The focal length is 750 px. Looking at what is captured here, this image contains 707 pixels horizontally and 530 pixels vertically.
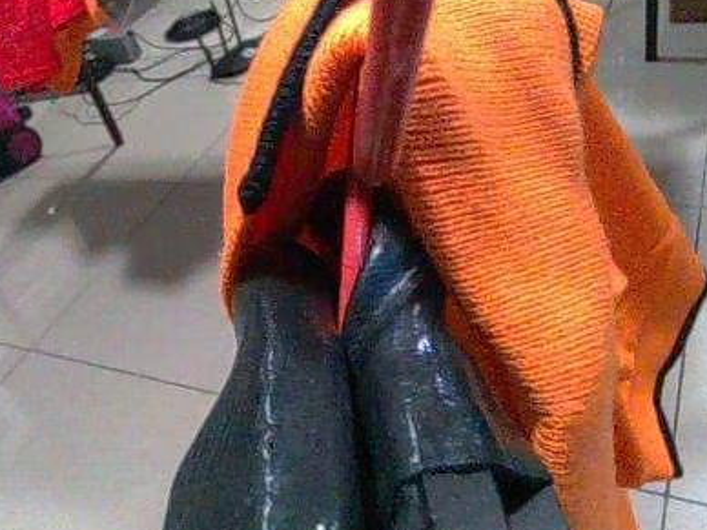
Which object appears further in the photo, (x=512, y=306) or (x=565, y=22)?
(x=565, y=22)

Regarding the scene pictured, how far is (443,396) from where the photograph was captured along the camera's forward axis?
6.9 cm

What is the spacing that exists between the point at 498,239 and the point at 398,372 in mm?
24

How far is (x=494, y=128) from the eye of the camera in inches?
3.55

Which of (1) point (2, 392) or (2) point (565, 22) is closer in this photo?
(2) point (565, 22)

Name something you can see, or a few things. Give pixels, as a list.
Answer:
- thin red hanger (394, 37)

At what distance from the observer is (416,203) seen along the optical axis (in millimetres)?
85

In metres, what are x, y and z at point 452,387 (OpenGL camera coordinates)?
(0.009, -0.011, -0.070)

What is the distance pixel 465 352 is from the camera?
0.259 ft

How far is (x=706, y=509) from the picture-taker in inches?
34.78

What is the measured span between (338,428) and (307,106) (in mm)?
38

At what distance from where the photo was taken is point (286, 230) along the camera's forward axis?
95mm

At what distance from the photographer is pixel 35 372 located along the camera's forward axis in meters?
1.265

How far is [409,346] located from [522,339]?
0.058 ft

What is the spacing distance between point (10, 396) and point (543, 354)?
132.2cm

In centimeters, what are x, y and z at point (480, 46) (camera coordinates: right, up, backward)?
(1.6, 2.8, -9.4)

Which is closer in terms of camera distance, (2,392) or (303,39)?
(303,39)

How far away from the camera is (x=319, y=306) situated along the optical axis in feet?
0.278
